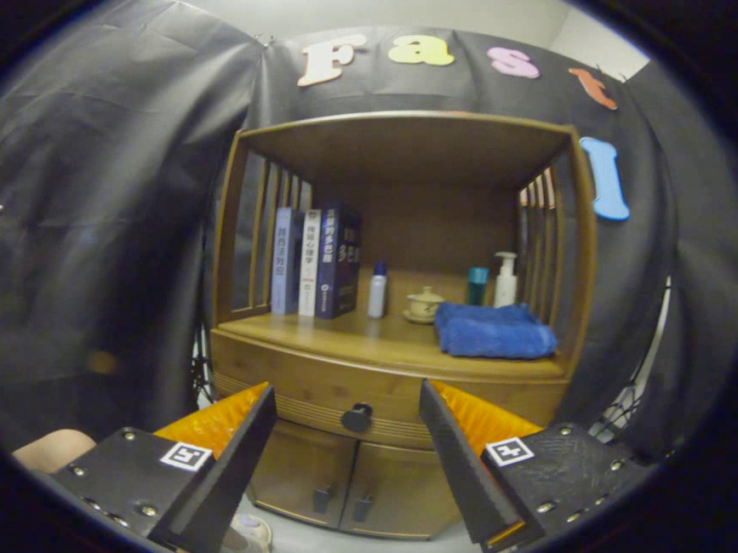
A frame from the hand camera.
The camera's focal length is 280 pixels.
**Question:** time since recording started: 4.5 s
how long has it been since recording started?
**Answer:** 4.5 seconds

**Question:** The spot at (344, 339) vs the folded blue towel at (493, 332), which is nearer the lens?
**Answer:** the folded blue towel

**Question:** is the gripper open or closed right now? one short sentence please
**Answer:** the gripper is open, with a wide gap between its two fingers.

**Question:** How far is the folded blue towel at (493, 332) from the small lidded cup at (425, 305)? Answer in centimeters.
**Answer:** 21.8 cm

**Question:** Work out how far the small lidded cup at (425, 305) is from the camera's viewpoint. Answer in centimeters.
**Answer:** 56.9 cm

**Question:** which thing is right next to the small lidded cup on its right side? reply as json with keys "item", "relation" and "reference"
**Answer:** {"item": "blue towel", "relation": "next to", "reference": "small lidded cup"}

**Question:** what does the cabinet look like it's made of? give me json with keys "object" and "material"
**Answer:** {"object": "cabinet", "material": "wood"}

